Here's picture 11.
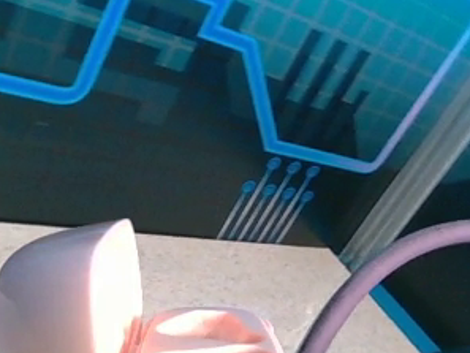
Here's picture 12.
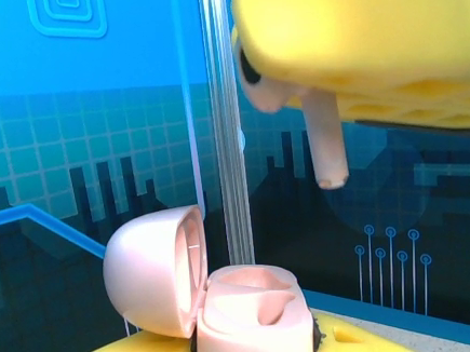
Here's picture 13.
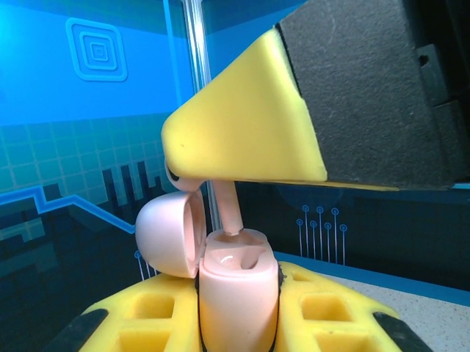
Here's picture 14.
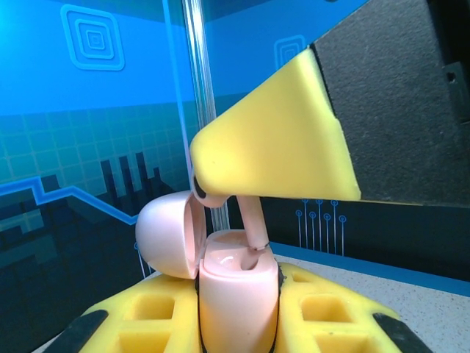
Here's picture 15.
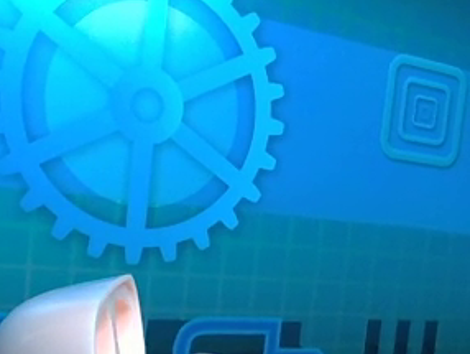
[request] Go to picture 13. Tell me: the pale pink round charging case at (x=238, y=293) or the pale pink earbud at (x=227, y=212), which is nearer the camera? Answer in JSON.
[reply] {"answer": "pale pink round charging case"}
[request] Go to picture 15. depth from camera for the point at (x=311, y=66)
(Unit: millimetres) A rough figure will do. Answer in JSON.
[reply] {"answer_mm": 679}
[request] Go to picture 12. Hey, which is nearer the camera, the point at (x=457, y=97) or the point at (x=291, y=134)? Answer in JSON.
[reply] {"answer": "point at (x=457, y=97)"}
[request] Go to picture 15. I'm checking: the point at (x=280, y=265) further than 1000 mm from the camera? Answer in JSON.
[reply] {"answer": false}
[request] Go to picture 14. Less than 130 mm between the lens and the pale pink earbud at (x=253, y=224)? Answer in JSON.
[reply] {"answer": true}
